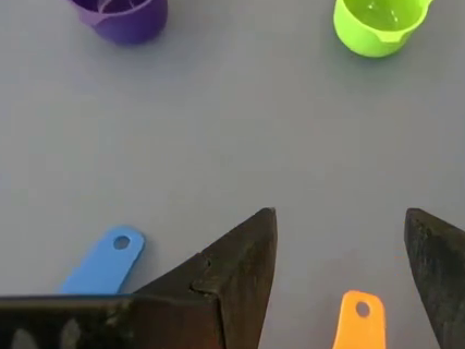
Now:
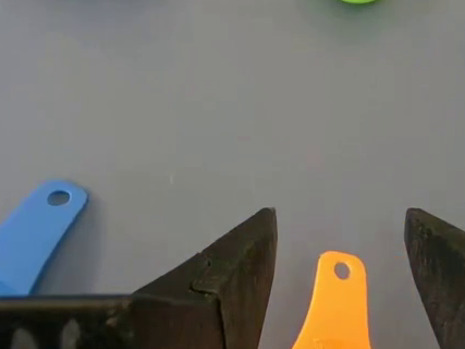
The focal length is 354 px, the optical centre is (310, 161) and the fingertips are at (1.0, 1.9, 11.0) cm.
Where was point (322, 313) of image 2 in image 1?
out of view
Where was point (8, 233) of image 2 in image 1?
[82, 275]
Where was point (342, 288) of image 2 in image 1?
[363, 326]
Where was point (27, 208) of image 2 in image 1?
[96, 254]
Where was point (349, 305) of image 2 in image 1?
[368, 342]
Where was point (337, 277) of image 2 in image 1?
[358, 315]
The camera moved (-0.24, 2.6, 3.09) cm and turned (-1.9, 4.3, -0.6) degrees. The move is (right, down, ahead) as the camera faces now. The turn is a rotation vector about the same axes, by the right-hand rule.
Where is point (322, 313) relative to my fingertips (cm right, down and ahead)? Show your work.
Match in image 1: out of view, so can't triangulate
Depth by eye: about 18.2 cm
Right of the camera = (x - centre x) * depth / focal length = (322 - 310) * 18.2 / 354 = 0.6 cm
Down from the camera = (y - centre y) * depth / focal length = (313 - 161) * 18.2 / 354 = 7.8 cm
From the fingertips = (right, down, depth) - fingertips = (0.6, 7.8, 18.2) - (1.0, 1.9, 11.0) = (-0.4, 5.9, 7.2) cm
Between the fingers? no
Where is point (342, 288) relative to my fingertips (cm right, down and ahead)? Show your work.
Match in image 1: (363, 326)
Lens distortion: small
Corrected for the turn = (363, 326) rotated by (1.9, -4.3, 0.6) degrees = (334, 311)
Parallax in y = 311 - 288 = 23 px
Pixels from centre = 311 - 161 = 150 px
Depth = (focal length * move down - pixels from centre * move ahead) / parallax = (354 * 2.6 - 150 * 3.09) / 23 = (920.4 - 463.5) / 23 = 456.9 / 23 = 19.9 cm
Right of the camera = (x - centre x) * depth / focal length = (342 - 310) * 19.9 / 354 = 1.8 cm
Down from the camera = (y - centre y) * depth / focal length = (288 - 161) * 19.9 / 354 = 7.1 cm
From the fingertips = (right, down, depth) - fingertips = (1.8, 7.1, 19.9) - (1.0, 1.9, 11.0) = (0.8, 5.2, 8.9) cm
Between the fingers? no
